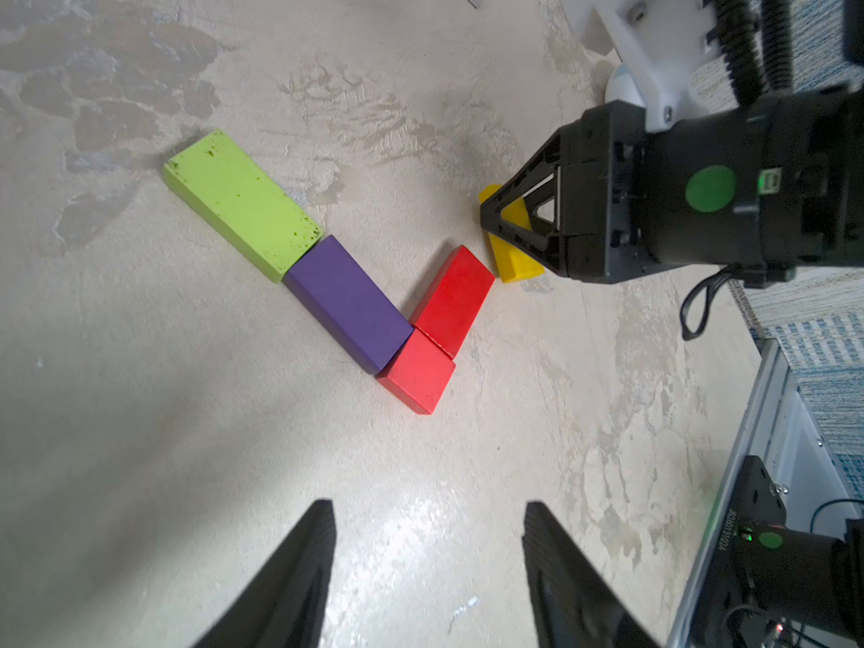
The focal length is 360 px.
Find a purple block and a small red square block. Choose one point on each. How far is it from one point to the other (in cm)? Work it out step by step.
Purple block: at (348, 304), depth ≈ 17.2 cm
Small red square block: at (418, 373), depth ≈ 18.3 cm
Difference in the image plane ≈ 4.6 cm
Depth difference = 18.3 - 17.2 = 1.1 cm
Total distance = √(difference in the image plane² + depth difference²) = √(4.6² + 1.1²) = 4.7 cm
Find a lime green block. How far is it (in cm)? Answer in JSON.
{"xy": [240, 201], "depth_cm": 15.8}
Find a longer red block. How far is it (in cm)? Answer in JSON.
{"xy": [454, 300], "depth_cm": 20.7}
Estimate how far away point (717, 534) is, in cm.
31.6
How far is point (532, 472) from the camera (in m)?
0.225
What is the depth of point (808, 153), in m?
0.120
